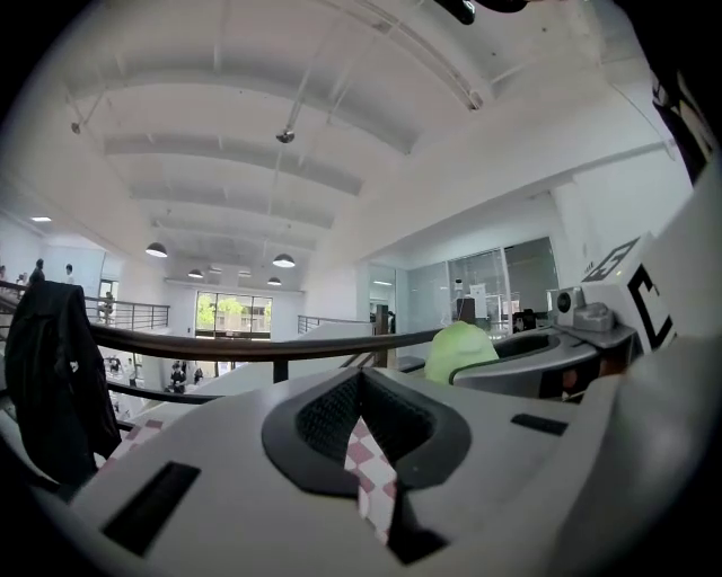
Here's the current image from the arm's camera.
The range from the camera to the vegetable at x=466, y=346 is 0.13 meters.
The range from the camera to point x=395, y=209 is 2.55 meters.
The range from the camera to point x=241, y=206 is 3.40 meters.
The range from the camera to point x=355, y=285 is 3.74 meters.
The range from the camera to point x=394, y=295 is 4.61 meters.
The range from the camera to point x=396, y=245 is 2.71 meters.
